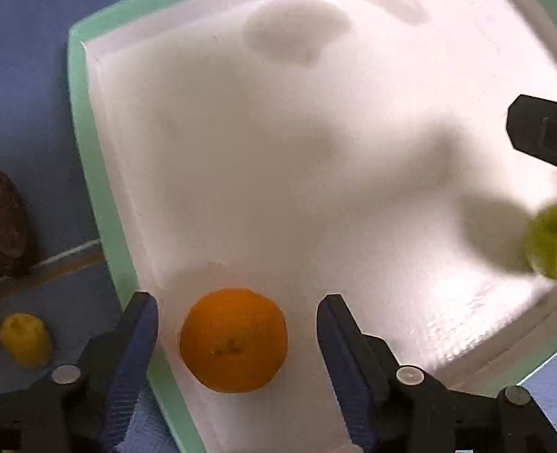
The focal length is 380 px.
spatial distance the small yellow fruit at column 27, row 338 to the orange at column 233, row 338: 3.6 inches
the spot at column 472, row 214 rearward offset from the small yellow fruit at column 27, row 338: 1.3 inches
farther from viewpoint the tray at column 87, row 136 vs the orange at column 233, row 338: the tray
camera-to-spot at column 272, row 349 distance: 4.9 inches
